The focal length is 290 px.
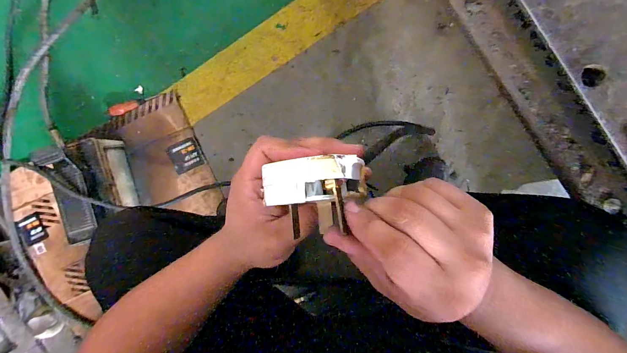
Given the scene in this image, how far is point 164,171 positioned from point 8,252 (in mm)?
523

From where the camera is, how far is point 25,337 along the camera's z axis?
762 mm

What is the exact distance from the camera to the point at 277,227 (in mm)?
235

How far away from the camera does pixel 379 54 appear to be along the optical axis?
2.553ft

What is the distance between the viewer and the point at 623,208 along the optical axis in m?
0.379

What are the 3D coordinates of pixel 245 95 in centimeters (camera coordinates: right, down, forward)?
(-18.3, -21.8, 77.8)

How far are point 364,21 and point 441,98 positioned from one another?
28.8cm

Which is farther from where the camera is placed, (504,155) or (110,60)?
(110,60)

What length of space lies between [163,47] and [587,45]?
955mm

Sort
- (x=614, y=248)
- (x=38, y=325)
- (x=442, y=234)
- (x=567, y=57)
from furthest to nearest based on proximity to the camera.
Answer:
1. (x=38, y=325)
2. (x=614, y=248)
3. (x=567, y=57)
4. (x=442, y=234)

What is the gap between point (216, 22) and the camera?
0.862 metres

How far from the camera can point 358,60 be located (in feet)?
2.598

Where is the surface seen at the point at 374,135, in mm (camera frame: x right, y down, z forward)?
(167, -113, 796)

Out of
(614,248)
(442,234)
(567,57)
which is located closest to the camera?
(442,234)

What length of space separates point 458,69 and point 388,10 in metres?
0.234

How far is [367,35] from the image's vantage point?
0.772 metres

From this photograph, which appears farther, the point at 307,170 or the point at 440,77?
the point at 440,77

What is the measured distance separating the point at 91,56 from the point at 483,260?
1.012m

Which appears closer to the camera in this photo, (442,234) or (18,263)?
(442,234)

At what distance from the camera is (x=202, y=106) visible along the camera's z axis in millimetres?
816

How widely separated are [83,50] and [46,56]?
0.083 meters

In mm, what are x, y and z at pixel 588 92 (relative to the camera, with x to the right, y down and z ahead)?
(280, -85, 294)

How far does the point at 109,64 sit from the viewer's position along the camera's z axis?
0.815 metres
